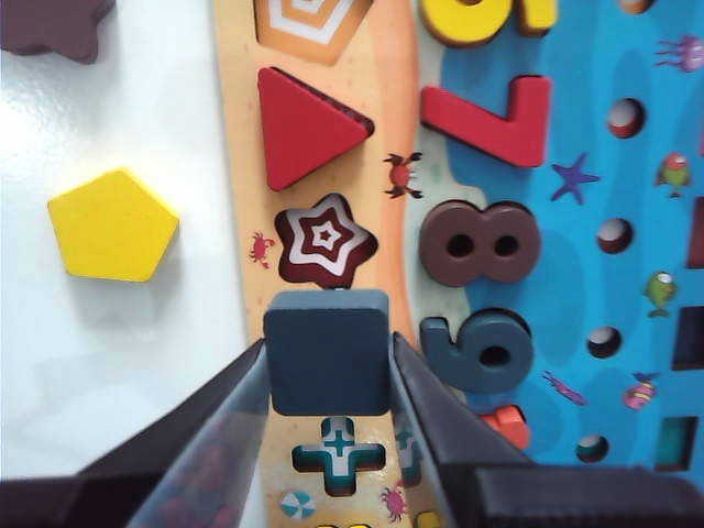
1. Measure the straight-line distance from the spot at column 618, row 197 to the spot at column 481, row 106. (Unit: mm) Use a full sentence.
As the crow flies, the spot at column 618, row 197 to the spot at column 481, row 106 is 55 mm.
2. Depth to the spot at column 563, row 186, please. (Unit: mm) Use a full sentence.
The z-distance from the camera to the spot at column 563, row 186 is 163 mm.
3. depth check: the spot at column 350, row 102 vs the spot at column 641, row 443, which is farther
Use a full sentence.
As for the spot at column 350, row 102 and the spot at column 641, row 443, the farther away is the spot at column 641, row 443.
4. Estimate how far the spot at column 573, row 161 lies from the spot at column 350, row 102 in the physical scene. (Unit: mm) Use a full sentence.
Going straight from the spot at column 350, row 102 to the spot at column 573, row 161 covers 74 mm.
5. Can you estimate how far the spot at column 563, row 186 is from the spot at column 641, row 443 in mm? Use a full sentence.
The actual distance between the spot at column 641, row 443 and the spot at column 563, row 186 is close to 106 mm.
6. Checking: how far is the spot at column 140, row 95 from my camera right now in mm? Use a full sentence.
The distance between the lens and the spot at column 140, row 95 is 151 mm.
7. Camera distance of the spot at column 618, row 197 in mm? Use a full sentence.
Measured from the camera, the spot at column 618, row 197 is 165 mm away.
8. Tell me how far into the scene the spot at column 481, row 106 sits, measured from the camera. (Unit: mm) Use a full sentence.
Relative to the camera, the spot at column 481, row 106 sits at a depth of 155 mm.
